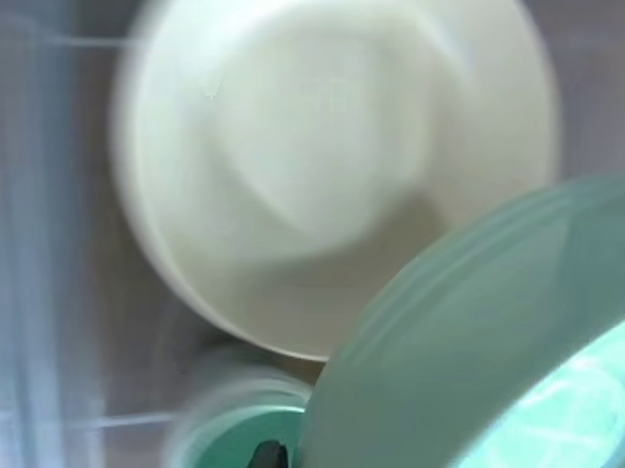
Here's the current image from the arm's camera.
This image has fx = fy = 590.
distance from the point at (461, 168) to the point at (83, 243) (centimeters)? 20.9 centimetres
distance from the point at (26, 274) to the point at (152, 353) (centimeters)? 8.0 centimetres
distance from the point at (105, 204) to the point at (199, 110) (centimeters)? 7.8 centimetres
